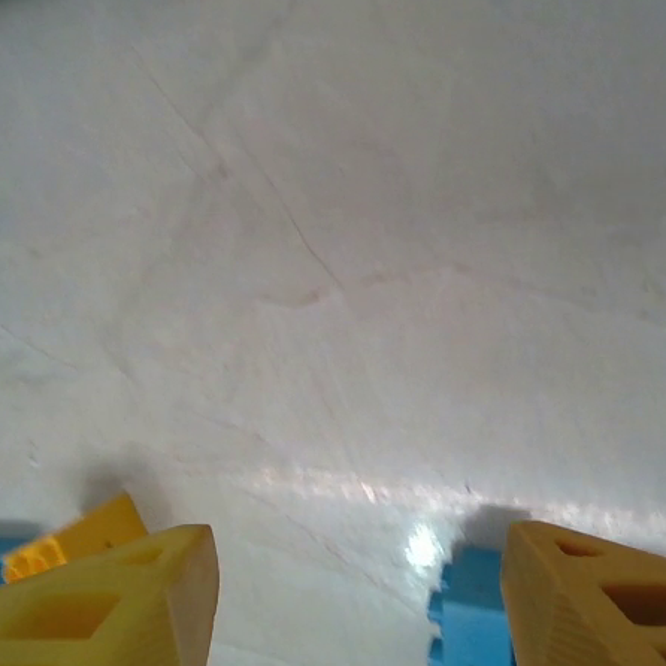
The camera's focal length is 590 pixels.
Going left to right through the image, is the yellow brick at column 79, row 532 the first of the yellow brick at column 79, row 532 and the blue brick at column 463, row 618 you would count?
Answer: yes
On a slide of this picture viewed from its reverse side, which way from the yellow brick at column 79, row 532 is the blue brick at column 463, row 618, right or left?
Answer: left
